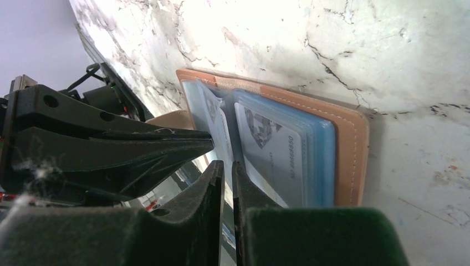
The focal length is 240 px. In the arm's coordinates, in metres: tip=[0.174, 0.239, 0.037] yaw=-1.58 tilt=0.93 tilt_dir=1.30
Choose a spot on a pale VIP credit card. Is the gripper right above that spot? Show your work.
Pale VIP credit card: pixel (271, 142)
Going straight down, the gripper lands at: (242, 156)
Error right in the picture ≈ 0.025 m
Error up in the picture ≈ 0.030 m
Picture right, in the arm's axes = (cos(yaw), sin(yaw)) = (cos(-1.58), sin(-1.58)) = (-0.009, -1.000)
Picture up, in the arm's axes = (-sin(yaw), cos(yaw)) = (1.000, -0.009)
Move = error right * picture right + error up * picture up = 0.025 * (-0.009, -1.000) + 0.030 * (1.000, -0.009) = (0.030, -0.025) m
New position = tip + move = (0.174, 0.239) + (0.030, -0.025) = (0.204, 0.214) m
Length of the move = sqrt(0.030^2 + (-0.025)^2) = 0.039 m
Lined up (within 0.02 m)? 0.039 >= 0.02, so no
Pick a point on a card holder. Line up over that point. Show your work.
Card holder: pixel (350, 122)
Going straight down, the gripper lands at: (242, 156)
Error right in the picture ≈ 0.055 m
Error up in the picture ≈ 0.054 m
Picture right, in the arm's axes = (cos(yaw), sin(yaw)) = (cos(-1.58), sin(-1.58)) = (-0.009, -1.000)
Picture up, in the arm's axes = (-sin(yaw), cos(yaw)) = (1.000, -0.009)
Move = error right * picture right + error up * picture up = 0.055 * (-0.009, -1.000) + 0.054 * (1.000, -0.009) = (0.054, -0.055) m
New position = tip + move = (0.174, 0.239) + (0.054, -0.055) = (0.228, 0.184) m
Length of the move = sqrt(0.054^2 + (-0.055)^2) = 0.077 m
Lined up already (within 0.02 m)? 0.077 >= 0.02, so no
